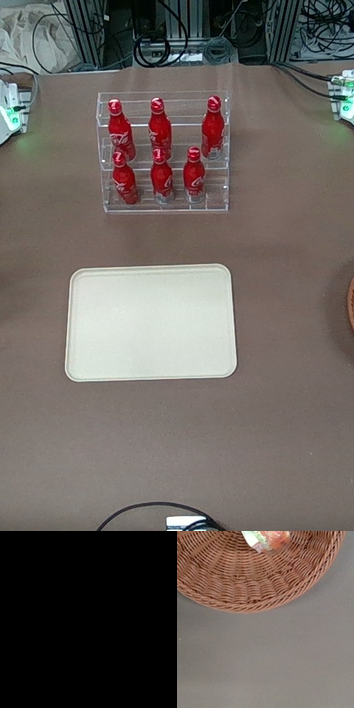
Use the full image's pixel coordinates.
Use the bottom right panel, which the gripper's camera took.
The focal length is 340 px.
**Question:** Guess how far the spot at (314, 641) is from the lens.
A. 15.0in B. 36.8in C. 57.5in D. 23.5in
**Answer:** D

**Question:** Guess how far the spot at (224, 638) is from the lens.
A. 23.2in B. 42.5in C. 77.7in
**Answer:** A

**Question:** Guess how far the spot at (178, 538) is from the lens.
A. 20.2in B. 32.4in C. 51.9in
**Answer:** A

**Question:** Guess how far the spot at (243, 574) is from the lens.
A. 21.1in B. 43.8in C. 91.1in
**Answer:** A

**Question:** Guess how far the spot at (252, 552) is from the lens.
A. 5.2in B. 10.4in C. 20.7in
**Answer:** C

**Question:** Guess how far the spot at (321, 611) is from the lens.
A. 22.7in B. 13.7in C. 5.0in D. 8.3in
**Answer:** A

